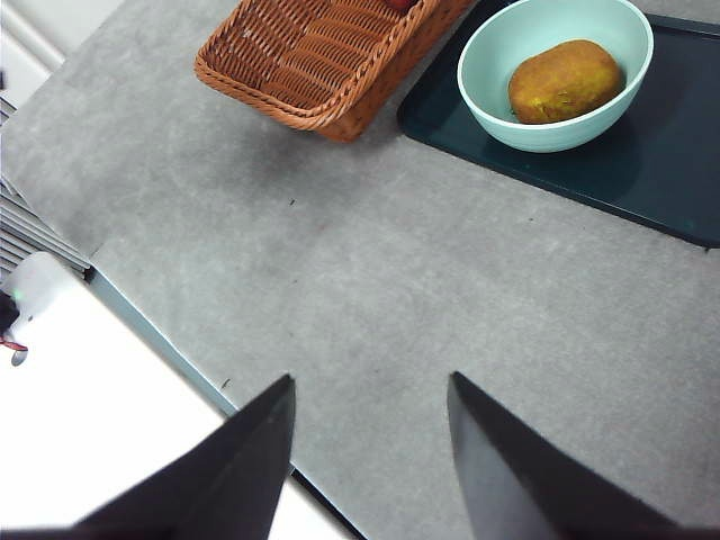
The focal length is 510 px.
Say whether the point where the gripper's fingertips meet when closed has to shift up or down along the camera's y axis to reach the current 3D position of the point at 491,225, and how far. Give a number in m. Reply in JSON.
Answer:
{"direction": "up", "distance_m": 0.060}

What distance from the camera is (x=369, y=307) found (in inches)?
14.19

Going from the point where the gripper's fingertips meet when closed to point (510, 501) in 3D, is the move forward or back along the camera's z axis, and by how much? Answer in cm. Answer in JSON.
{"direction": "back", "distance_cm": 4.2}

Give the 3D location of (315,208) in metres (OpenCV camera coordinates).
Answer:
(-0.044, -0.050, 0.420)

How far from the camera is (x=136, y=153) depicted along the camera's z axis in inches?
21.30

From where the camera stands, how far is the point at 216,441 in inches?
3.51

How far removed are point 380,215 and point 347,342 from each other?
0.104 metres

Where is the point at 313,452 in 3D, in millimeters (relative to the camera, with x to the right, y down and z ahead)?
(-36, 119, 329)

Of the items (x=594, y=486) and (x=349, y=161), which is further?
(x=349, y=161)

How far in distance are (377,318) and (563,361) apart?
0.403 feet

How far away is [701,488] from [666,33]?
0.312 metres

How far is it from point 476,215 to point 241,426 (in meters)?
0.297

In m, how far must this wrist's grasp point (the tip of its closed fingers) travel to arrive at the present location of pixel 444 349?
0.212

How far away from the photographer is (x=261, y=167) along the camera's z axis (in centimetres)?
46.5

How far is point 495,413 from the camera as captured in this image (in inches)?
3.88

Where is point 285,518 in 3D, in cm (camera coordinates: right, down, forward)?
(-5.2, 15.5, 31.6)

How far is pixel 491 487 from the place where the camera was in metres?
0.090

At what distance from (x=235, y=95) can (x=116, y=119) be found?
9.34 inches

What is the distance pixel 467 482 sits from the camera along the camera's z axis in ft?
0.342

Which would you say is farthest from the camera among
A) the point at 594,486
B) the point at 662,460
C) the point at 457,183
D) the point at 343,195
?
the point at 343,195

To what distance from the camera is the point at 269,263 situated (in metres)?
0.411

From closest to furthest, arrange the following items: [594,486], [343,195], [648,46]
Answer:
1. [594,486]
2. [648,46]
3. [343,195]

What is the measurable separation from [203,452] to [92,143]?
595 mm

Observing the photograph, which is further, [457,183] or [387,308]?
[457,183]

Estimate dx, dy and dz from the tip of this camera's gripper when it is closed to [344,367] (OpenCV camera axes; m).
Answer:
(-0.018, 0.038, 0.224)

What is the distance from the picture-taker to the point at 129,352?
1.374ft
